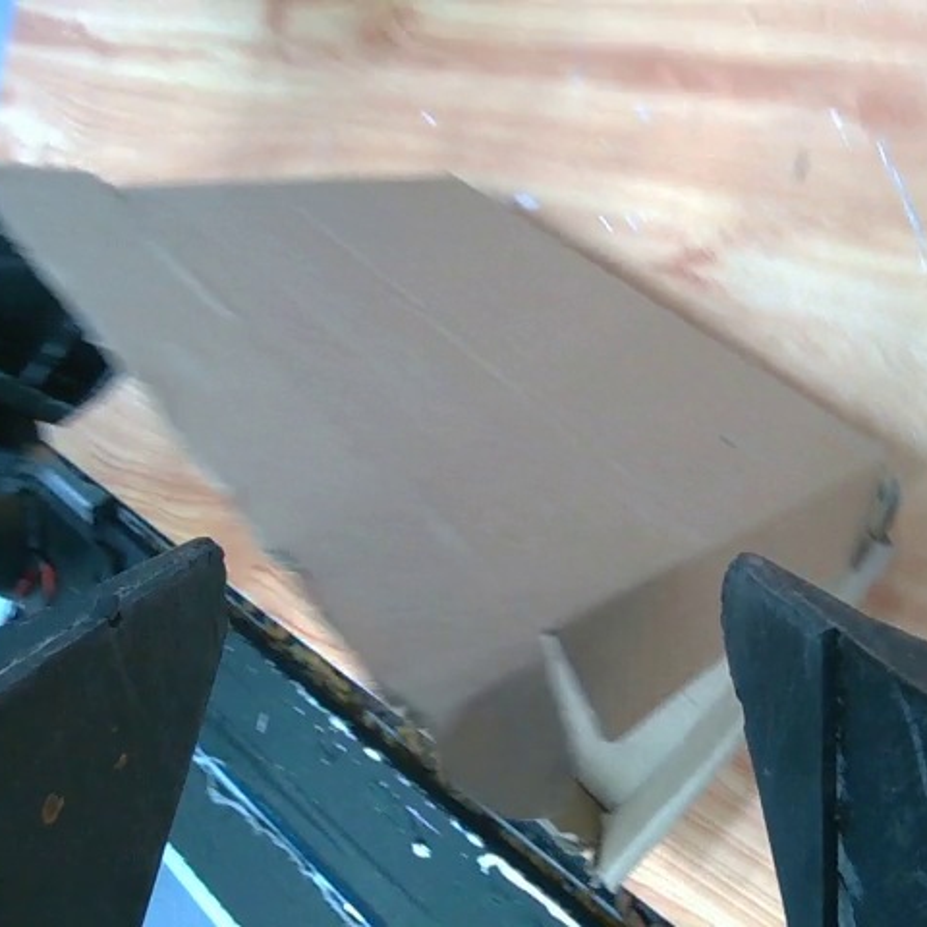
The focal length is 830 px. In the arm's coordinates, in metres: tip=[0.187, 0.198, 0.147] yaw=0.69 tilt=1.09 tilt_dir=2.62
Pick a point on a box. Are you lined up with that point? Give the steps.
Box: at (510, 454)
Where the gripper would land if lowered vertically: (481, 558)
Error right in the image ≈ -0.011 m (as if seen from straight overhead; perspective puts the point's pixel right of the landing spot)
Error up in the image ≈ 0.022 m
Image right, in the arm's axes = (cos(yaw), sin(yaw)) = (cos(0.69), sin(0.69)) = (0.771, 0.637)
Image up, in the arm's axes = (-sin(yaw), cos(yaw)) = (-0.637, 0.771)
Move = error right × image right + error up × image up = -0.011 × (0.771, 0.637) + 0.022 × (-0.637, 0.771) = (-0.022, 0.010) m
Goal = tip + move = (0.187, 0.198) + (-0.022, 0.010) = (0.165, 0.208) m
Distance to move = √((-0.022)² + 0.010²) = 0.024 m
Lined up (within 0.02 m)? 0.024 ≥ 0.02, so no
